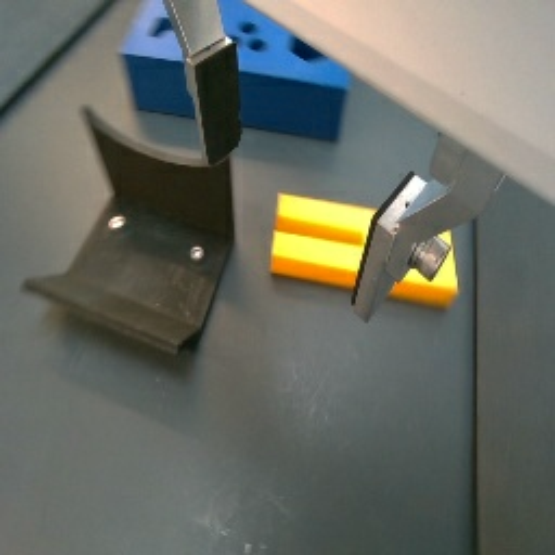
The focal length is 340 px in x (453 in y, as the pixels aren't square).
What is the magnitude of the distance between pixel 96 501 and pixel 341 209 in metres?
0.24

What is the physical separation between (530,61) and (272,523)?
0.22 metres

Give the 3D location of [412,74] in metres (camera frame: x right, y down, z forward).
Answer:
(0.028, -0.030, 0.066)

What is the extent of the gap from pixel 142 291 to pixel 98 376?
5.6cm

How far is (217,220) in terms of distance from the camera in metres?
0.29

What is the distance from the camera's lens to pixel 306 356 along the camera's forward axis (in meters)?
0.26

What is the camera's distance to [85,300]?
0.775 feet

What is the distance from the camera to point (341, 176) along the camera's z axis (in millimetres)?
342

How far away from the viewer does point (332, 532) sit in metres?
0.21

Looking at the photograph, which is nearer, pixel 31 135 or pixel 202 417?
pixel 202 417

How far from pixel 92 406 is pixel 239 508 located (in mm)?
116

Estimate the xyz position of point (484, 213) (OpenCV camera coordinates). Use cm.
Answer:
(19.8, -4.5, 31.1)

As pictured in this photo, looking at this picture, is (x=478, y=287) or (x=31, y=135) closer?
(x=478, y=287)

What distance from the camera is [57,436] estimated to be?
0.23m

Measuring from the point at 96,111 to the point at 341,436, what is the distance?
1.159ft

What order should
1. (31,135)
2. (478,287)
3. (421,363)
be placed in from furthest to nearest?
(31,135)
(478,287)
(421,363)

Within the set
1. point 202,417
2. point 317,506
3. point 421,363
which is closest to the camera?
point 317,506

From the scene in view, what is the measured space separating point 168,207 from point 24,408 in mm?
155

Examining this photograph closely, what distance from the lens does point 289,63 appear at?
33.5 centimetres

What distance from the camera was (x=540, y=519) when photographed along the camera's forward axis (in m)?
0.19

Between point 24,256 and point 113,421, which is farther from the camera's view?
point 24,256

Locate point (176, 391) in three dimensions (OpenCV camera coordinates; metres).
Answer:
(-0.068, 0.062, 0.244)

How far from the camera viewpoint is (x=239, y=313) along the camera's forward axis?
0.894 feet
